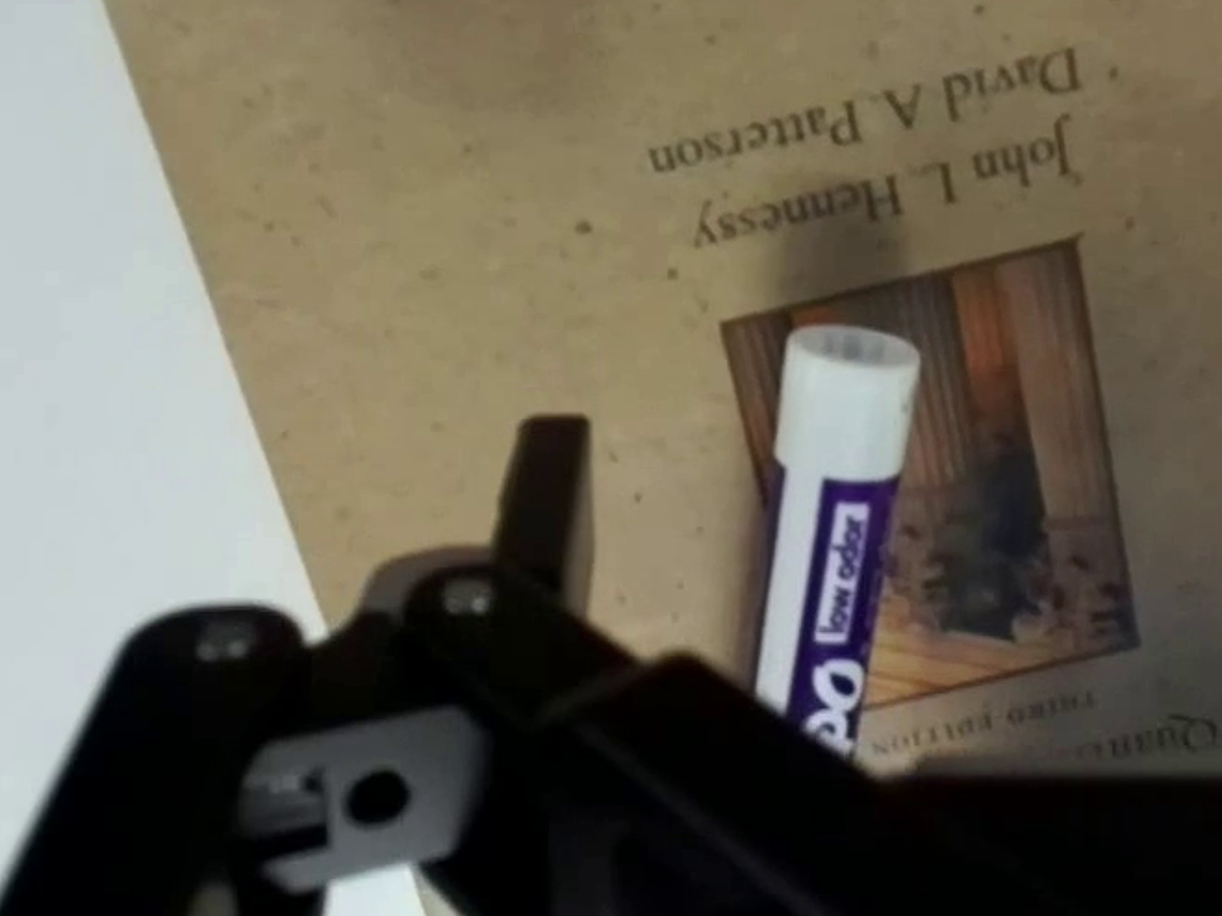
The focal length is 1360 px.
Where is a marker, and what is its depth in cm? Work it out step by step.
Pixel: (850, 368)
Endpoints: (769, 527), (883, 546)
Size in the image = √((883 − 769)² + (546 − 527)²) = 116 px
Actual size ≈ 1.6 cm
Distance = focal length × actual size ÷ size in the image = 1360 × 1.6 ÷ 116 = 18.8 cm
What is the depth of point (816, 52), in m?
0.185
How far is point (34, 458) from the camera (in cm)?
29.4
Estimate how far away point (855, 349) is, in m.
0.190
